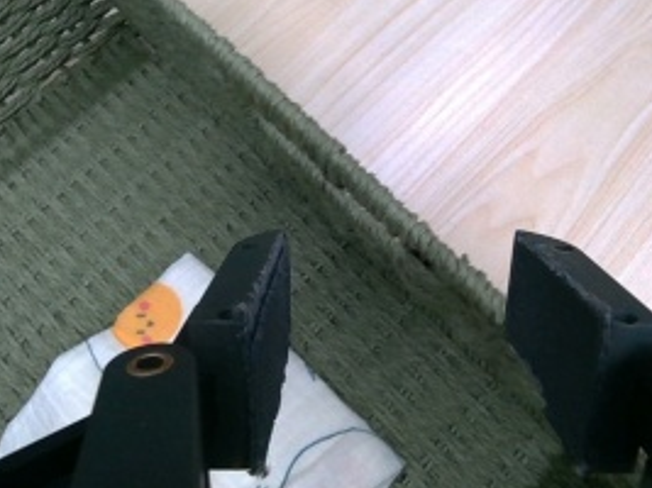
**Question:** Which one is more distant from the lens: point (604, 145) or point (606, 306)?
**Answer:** Point (604, 145)

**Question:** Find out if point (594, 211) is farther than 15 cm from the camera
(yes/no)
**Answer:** Yes

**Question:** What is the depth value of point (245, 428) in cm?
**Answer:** 7.7 cm

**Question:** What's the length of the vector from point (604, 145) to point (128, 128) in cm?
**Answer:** 25.6 cm

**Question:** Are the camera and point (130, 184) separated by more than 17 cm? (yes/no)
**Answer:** Yes

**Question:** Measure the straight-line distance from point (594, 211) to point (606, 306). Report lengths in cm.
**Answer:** 20.9 cm

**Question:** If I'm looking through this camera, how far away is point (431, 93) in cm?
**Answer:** 28.6 cm

